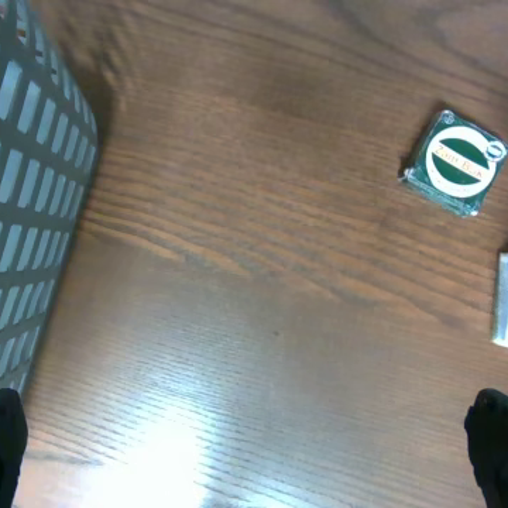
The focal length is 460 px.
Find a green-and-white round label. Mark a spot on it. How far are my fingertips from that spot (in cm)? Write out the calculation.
Where the fingertips would meet: pixel (237, 417), depth: about 9.5 cm
Green-and-white round label: pixel (462, 154), depth: about 35.9 cm
Ahead = object depth - fingertip depth = 35.9 - 9.5 = 26.4 cm
Right of the fingertips: about 17.4 cm
Down from the fingertips: about -11.3 cm
Distance = sqrt(ahead^2 + right^2 + down^2) = sqrt(26.4^2 + 17.4^2 + (-11.3)^2) = 33.6 cm
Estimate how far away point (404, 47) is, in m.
0.39
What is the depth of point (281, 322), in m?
0.38
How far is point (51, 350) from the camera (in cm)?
38.3
